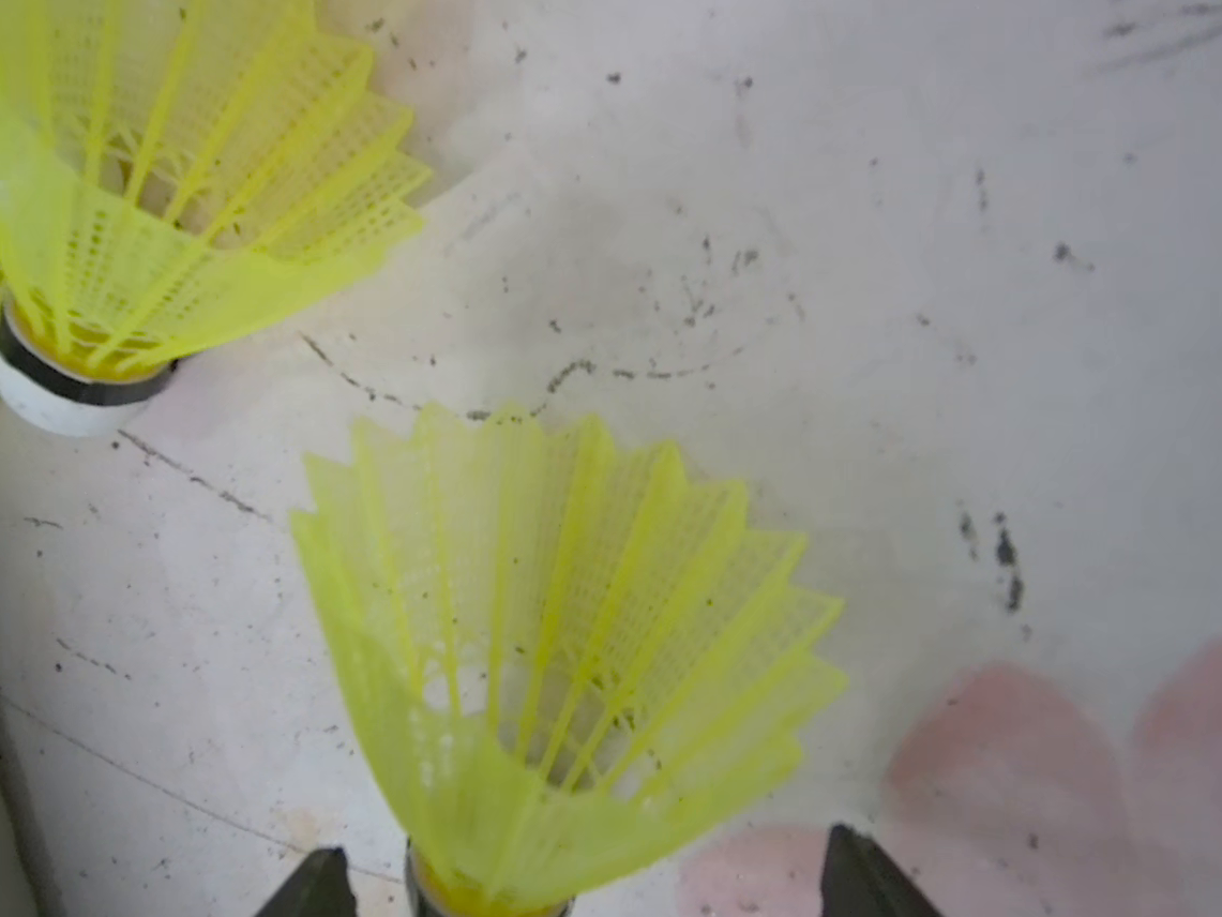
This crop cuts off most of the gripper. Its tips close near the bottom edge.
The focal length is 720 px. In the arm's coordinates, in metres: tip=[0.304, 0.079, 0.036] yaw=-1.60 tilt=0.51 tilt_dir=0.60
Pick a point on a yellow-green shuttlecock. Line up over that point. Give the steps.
Yellow-green shuttlecock: pixel (568, 625)
Where the gripper would land: (632, 799)
Offset right in the picture ~ -0.011 m
Offset up in the picture ~ 0.027 m
Picture right, in the arm's axes = (cos(yaw), sin(yaw)) = (cos(-1.60), sin(-1.60)) = (-0.029, -1.000)
Picture up, in the arm's axes = (-sin(yaw), cos(yaw)) = (1.000, -0.029)
Move = offset right * picture right + offset up * picture up = -0.011 * (-0.029, -1.000) + 0.027 * (1.000, -0.029) = (0.027, 0.010) m
Goal = tip + move = (0.304, 0.079) + (0.027, 0.010) = (0.331, 0.089) m
Length of the move = sqrt(0.027**2 + 0.010**2) = 0.029 m
Lined up before moving (within 0.02 m)? 0.029 >= 0.02, so no
